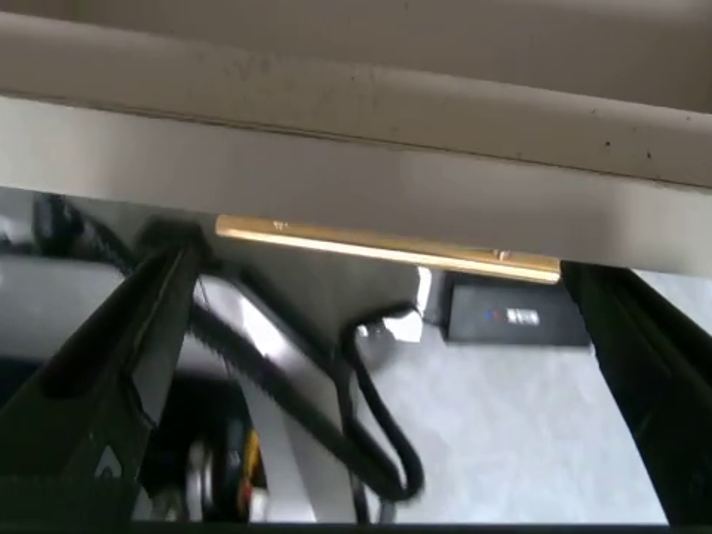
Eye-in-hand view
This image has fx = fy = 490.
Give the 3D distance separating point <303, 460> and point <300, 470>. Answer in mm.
12 millimetres
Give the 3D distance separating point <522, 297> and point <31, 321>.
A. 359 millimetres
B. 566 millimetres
B.
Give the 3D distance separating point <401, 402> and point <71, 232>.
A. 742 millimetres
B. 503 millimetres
B.
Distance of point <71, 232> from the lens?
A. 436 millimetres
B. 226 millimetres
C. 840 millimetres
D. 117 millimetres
A.
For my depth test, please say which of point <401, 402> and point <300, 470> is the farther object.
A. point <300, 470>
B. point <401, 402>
B.
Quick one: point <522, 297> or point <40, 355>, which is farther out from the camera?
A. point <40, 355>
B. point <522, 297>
B.
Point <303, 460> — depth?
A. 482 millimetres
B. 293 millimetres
A.
